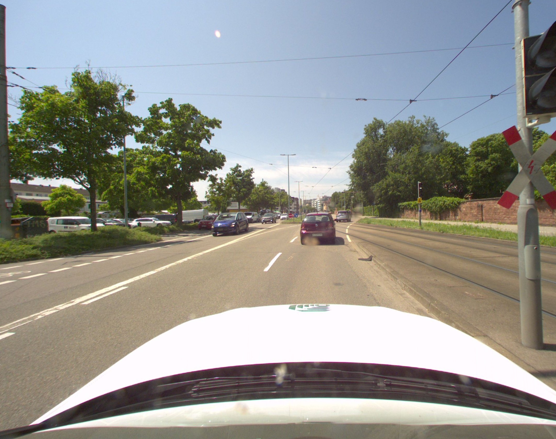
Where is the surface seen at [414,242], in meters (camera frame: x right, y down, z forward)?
(6.02, 0.98, 10.56)

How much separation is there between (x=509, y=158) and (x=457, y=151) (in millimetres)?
11598

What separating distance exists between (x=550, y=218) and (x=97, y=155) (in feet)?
86.1

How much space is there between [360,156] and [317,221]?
35.7m

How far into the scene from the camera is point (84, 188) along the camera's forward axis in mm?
16293

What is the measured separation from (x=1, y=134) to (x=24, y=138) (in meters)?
0.70

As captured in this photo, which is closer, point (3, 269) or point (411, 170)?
point (3, 269)

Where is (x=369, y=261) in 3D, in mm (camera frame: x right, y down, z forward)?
(2762, 1228, 7341)

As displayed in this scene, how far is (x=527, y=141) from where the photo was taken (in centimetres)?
6023

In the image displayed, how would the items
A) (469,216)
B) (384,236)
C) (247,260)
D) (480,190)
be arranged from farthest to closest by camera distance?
(480,190), (469,216), (384,236), (247,260)

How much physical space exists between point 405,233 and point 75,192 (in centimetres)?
4906

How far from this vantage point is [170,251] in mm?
11447

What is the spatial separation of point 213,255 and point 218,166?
48.8ft

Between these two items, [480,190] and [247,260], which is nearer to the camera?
[247,260]

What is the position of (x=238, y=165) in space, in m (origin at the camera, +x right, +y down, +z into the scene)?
(-6.83, -9.66, 45.83)

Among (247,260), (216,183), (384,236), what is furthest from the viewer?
(216,183)

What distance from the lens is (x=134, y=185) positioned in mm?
20296

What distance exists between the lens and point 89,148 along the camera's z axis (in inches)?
577

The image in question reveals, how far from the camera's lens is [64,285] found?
6.32 meters

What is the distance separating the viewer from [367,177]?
1818 inches

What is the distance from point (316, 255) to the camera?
8.71 meters

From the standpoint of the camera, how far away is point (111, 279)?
662 centimetres

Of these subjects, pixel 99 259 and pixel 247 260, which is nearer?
pixel 247 260
